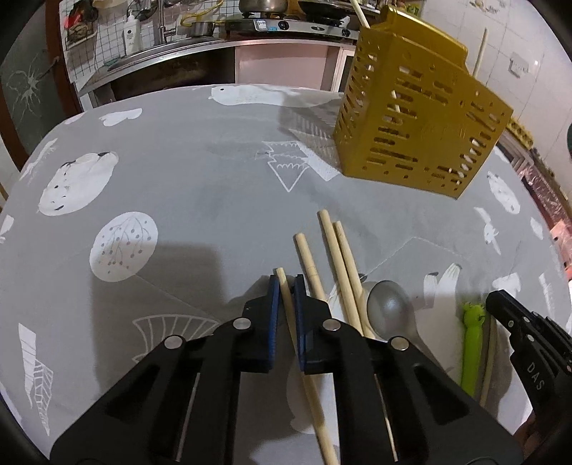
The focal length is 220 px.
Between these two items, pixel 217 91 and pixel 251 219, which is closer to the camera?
pixel 251 219

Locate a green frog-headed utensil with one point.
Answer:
(471, 343)

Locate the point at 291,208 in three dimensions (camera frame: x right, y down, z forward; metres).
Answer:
(0.004, -0.014, 0.159)

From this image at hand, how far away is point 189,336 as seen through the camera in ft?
0.340

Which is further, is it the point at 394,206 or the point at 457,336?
the point at 394,206

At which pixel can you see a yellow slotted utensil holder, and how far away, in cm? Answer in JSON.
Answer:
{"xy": [418, 118], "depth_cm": 13.5}

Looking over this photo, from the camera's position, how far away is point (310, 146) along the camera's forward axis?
0.203 metres

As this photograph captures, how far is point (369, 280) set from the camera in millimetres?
135

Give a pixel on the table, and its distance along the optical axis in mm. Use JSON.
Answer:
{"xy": [178, 178], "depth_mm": 164}

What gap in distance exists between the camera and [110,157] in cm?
17.3

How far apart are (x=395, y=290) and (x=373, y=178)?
0.106 m

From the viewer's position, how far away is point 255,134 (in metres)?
0.204

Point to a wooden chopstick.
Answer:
(284, 290)

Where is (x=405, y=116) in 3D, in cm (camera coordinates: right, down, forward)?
(9.1, -8.5, 13.5)

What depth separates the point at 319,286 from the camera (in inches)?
5.04

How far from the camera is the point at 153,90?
635 mm

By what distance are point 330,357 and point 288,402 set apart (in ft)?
0.190

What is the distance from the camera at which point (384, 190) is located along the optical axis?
0.607ft

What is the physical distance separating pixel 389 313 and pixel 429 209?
0.119 m

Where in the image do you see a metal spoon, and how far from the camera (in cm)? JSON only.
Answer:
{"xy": [387, 311], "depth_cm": 11.9}

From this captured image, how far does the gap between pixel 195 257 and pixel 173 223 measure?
0.107 ft

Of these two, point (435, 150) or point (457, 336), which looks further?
point (435, 150)
